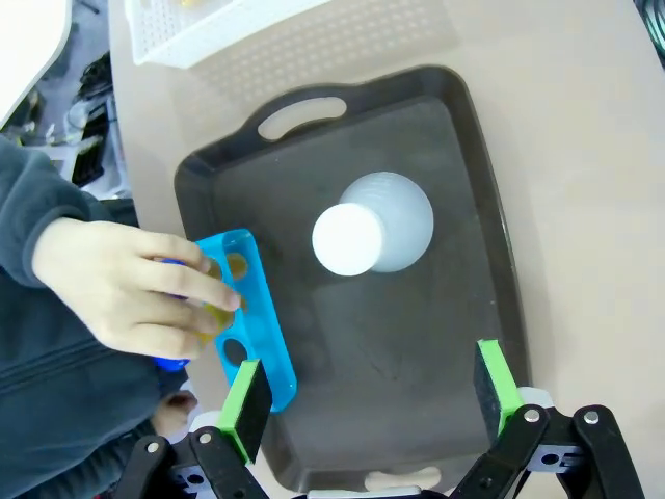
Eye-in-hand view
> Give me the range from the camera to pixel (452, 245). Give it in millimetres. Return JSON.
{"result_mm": 314}
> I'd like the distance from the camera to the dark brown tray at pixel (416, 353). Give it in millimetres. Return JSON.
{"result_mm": 338}
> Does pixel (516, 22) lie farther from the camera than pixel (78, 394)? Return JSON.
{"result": false}
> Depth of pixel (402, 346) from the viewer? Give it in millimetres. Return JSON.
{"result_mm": 340}
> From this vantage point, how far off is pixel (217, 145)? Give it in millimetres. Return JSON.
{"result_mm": 336}
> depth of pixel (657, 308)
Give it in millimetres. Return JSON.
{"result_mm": 267}
